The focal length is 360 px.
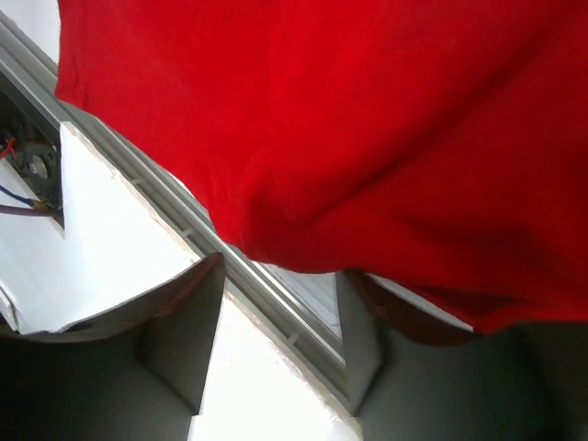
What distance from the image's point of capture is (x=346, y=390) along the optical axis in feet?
0.60

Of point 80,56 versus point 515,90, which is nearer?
point 515,90

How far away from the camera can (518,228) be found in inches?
3.99

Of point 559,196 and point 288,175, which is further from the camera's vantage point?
point 288,175

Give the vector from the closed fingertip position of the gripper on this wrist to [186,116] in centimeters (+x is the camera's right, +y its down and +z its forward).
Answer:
(-4.5, -6.9, 2.1)

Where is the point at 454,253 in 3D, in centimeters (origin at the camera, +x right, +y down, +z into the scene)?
(5.2, 0.9, 11.6)

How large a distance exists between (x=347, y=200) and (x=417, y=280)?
36 millimetres

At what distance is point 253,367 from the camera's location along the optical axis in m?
0.22

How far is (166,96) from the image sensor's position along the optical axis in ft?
0.58

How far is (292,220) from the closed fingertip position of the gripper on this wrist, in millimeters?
23

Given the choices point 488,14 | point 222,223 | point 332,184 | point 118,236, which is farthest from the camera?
point 118,236

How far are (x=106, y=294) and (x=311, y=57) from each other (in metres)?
0.30

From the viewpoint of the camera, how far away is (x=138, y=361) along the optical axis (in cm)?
7.1

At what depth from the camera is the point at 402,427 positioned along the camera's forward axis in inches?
2.91

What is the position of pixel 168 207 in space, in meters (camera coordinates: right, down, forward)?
(-0.077, -0.012, 0.220)

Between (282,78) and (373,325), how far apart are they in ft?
0.29

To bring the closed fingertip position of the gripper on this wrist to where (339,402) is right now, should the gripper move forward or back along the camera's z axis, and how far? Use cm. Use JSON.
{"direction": "forward", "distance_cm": 3.4}

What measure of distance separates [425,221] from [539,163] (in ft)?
0.12

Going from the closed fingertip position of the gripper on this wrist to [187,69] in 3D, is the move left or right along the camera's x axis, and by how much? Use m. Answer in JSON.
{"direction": "left", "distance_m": 0.040}

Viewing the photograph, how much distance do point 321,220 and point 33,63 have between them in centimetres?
25.7

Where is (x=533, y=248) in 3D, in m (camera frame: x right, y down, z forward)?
(0.068, 0.006, 0.102)

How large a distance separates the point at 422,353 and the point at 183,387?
7.2 cm

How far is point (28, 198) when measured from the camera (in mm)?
326

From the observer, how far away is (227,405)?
258 mm

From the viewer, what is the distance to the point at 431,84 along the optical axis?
9.6 cm

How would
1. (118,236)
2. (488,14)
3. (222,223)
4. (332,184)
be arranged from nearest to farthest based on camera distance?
(488,14) < (332,184) < (222,223) < (118,236)

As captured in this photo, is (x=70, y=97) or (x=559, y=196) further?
(x=70, y=97)
